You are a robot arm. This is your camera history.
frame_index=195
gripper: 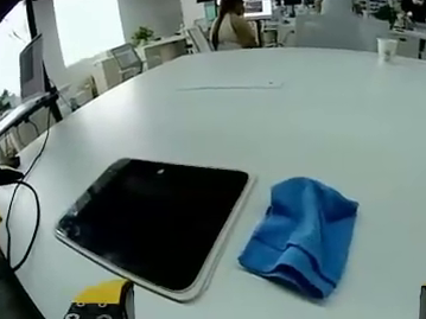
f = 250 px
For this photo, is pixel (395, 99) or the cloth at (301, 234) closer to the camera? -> cloth at (301, 234)
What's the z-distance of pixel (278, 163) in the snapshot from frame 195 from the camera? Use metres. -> 0.30
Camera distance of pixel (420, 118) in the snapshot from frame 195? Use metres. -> 0.34
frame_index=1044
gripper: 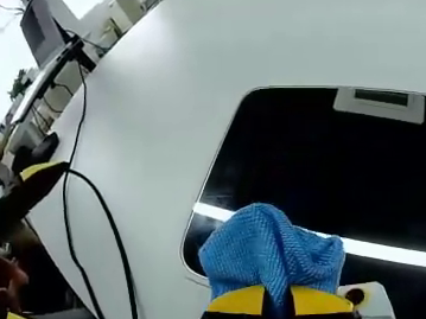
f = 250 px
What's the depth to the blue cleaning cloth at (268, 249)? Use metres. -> 0.10
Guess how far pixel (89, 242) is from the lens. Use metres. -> 0.24
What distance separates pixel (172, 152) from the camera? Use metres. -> 0.24
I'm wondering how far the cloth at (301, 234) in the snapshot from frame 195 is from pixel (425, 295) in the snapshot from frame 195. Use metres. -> 0.11
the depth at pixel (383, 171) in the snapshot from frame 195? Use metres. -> 0.24
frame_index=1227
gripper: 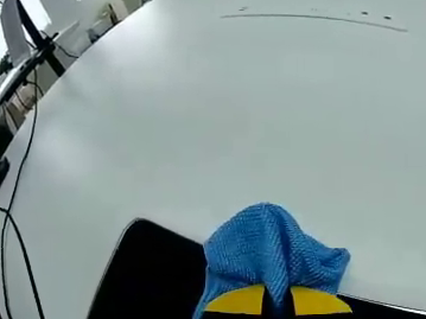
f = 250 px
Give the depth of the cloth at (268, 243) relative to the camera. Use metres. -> 0.11
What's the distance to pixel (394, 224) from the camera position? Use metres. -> 0.12
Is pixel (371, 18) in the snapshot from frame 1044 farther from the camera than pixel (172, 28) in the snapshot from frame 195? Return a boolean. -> false
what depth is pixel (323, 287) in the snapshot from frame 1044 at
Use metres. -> 0.09
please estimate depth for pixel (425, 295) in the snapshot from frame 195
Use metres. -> 0.07
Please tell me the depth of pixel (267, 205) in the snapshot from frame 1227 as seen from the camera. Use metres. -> 0.12
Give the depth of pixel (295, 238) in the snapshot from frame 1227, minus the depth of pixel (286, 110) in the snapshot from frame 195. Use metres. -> -0.33
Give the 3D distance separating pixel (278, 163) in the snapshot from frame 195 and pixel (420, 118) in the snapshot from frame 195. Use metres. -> 0.31
